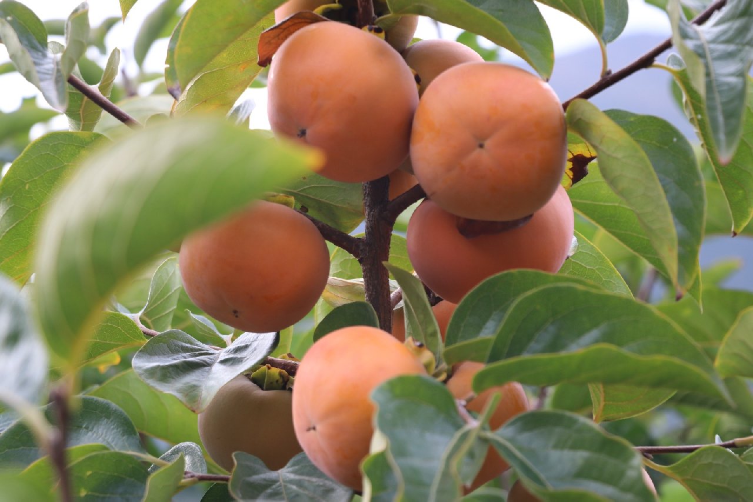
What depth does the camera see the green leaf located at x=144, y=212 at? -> About 0.423 meters.
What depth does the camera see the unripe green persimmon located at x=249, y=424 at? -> About 0.654 meters.
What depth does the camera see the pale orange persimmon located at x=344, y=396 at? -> About 0.511 meters.
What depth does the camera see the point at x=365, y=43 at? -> About 0.572 meters.
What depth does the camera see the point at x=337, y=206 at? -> About 0.693 meters.
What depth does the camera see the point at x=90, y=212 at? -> About 0.421 meters.
